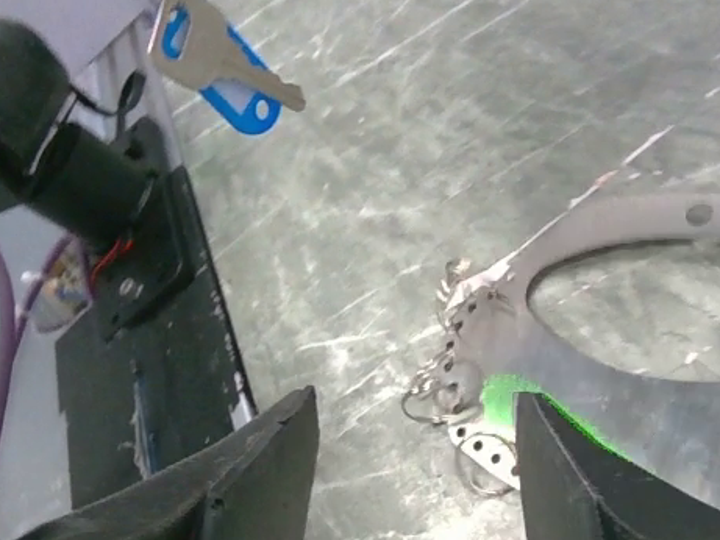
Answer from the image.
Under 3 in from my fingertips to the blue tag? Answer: No
